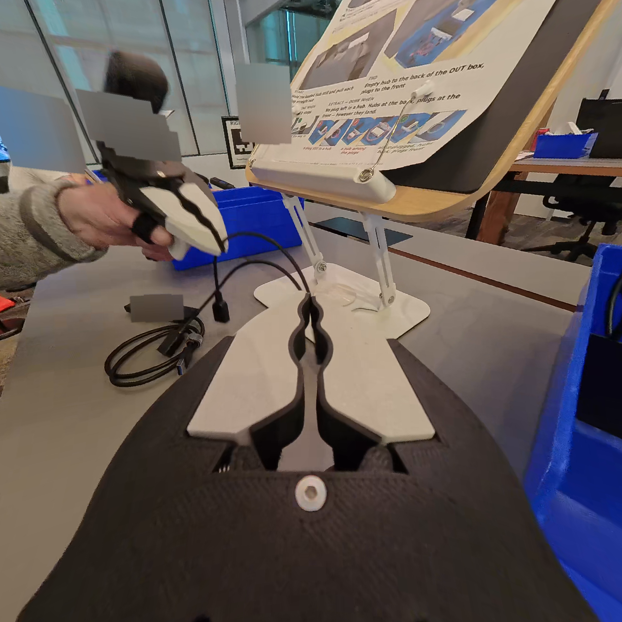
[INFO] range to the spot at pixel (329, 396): 74 millimeters.
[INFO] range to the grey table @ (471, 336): 303 millimeters.
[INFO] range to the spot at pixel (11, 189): 1422 millimeters.
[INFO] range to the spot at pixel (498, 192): 2256 millimeters.
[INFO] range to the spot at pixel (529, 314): 332 millimeters.
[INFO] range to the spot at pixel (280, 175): 281 millimeters.
